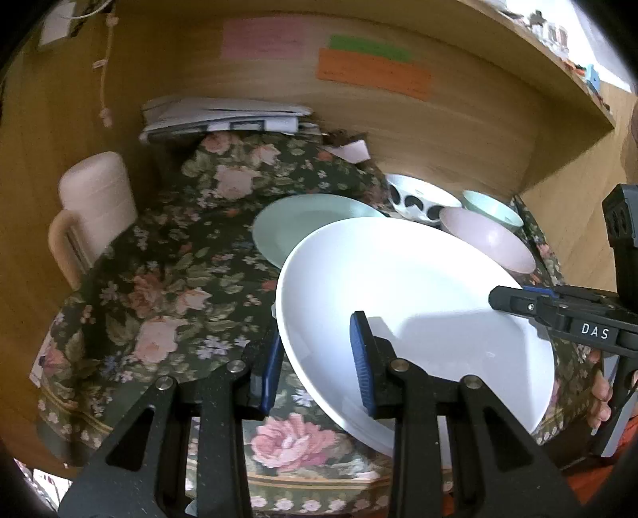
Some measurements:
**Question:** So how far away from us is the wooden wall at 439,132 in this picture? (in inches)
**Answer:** Close to 15.4 in.

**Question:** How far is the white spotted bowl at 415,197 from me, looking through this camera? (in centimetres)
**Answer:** Depth: 33.8 cm.

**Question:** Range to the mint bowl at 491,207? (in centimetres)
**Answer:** Roughly 43.8 cm from the viewpoint.

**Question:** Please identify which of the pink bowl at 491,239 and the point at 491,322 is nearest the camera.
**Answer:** That's the point at 491,322.

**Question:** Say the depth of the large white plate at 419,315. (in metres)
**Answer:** 0.151 m, roughly.

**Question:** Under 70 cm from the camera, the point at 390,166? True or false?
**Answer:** True.

